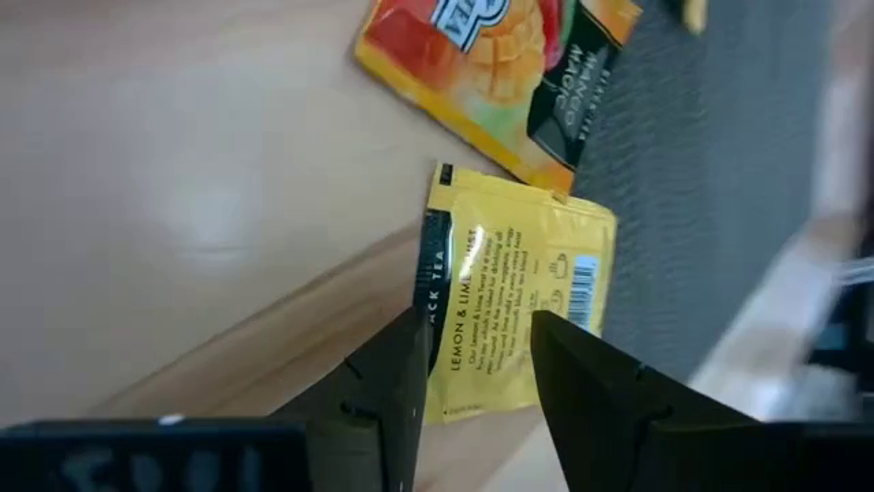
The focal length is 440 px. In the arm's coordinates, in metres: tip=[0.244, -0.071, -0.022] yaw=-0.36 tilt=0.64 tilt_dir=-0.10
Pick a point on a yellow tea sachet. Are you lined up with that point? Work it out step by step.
Yellow tea sachet: pixel (516, 304)
Going straight down, the gripper lands at: (466, 320)
Error right in the image: about 0.017 m
Error up in the image: about 0.001 m
Image right, in the arm's axes = (cos(yaw), sin(yaw)) = (cos(-0.36), sin(-0.36)) = (0.936, -0.352)
Image up, in the arm's axes = (-sin(yaw), cos(yaw)) = (0.352, 0.936)
Move = error right * image right + error up * image up = 0.017 * (0.936, -0.352) + 0.001 * (0.352, 0.936) = (0.016, -0.005) m
Goal = tip + move = (0.244, -0.071) + (0.016, -0.005) = (0.260, -0.076) m
Distance to move = sqrt(0.016^2 + (-0.005)^2) = 0.017 m
Lined up (within 0.02 m)? 0.017 < 0.02, so yes
